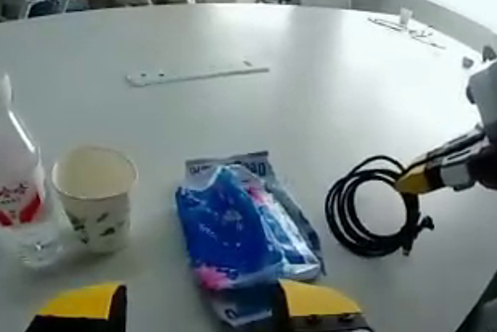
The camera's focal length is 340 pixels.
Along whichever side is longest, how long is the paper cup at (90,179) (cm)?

8.8 cm

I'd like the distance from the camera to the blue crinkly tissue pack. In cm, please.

29.2 cm

